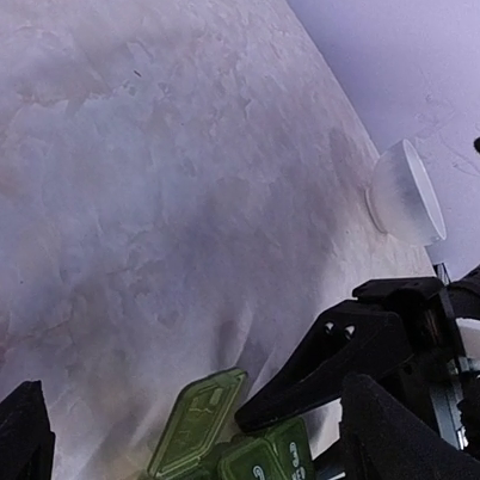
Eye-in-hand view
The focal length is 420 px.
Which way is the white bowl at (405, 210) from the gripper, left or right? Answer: right
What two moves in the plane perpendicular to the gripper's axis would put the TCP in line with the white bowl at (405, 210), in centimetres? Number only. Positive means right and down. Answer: [21.2, 9.4]
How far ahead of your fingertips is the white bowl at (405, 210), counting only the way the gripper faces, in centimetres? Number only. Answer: 27.0
